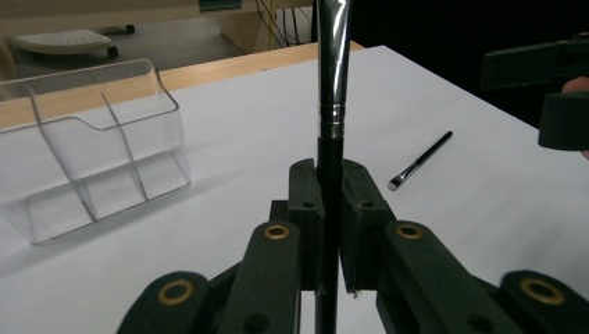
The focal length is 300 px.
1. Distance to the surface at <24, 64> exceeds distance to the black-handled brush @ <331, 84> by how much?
1403 mm
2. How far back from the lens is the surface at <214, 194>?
284 mm
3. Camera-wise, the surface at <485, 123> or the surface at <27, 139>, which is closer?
The surface at <27, 139>
